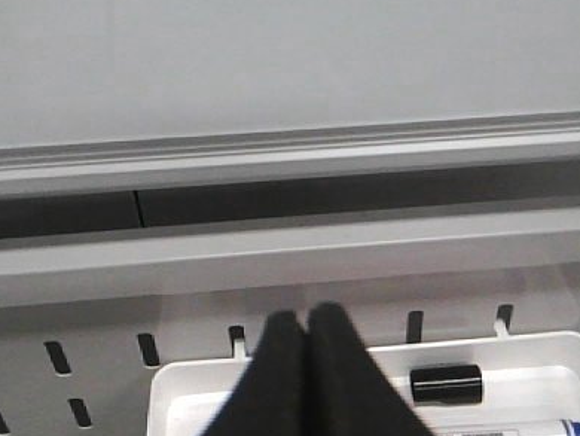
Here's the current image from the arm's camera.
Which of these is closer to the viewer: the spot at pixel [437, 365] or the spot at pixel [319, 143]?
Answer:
the spot at pixel [319, 143]
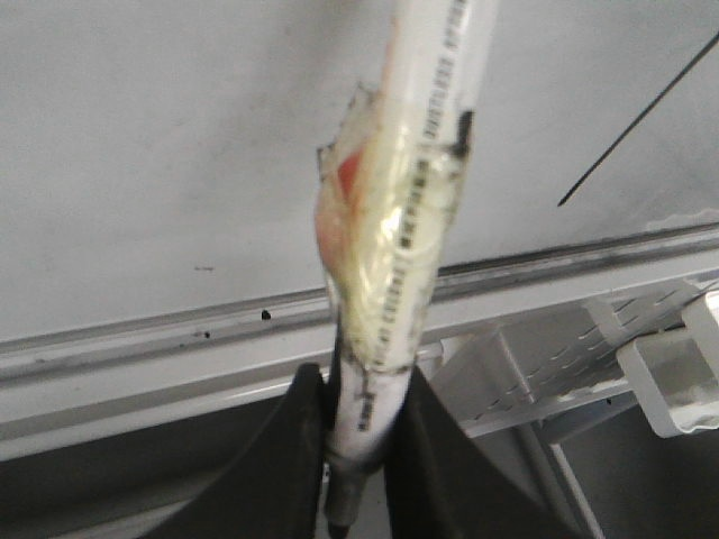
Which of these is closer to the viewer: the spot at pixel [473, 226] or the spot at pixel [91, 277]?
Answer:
the spot at pixel [91, 277]
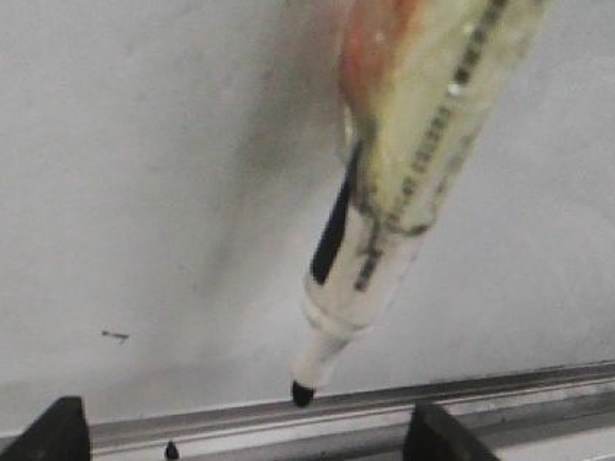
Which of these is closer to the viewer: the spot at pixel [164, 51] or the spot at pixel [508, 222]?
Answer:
the spot at pixel [164, 51]
